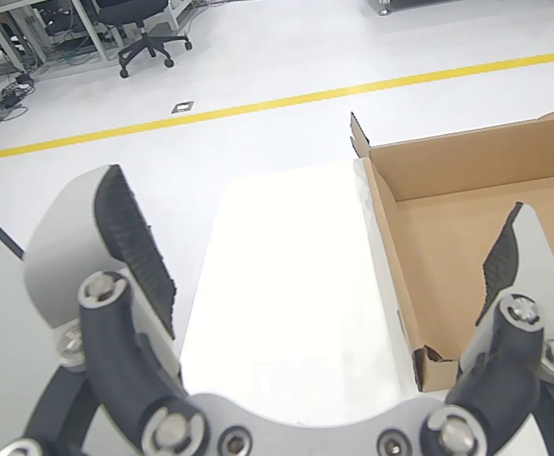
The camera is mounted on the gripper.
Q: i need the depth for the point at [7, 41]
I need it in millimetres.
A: about 3216 mm
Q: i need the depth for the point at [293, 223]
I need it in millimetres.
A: about 434 mm
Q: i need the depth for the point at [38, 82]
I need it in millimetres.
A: about 3195 mm
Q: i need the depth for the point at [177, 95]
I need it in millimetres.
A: about 2411 mm
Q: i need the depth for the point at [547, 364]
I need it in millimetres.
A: about 76 mm
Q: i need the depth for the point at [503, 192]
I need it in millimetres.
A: about 382 mm
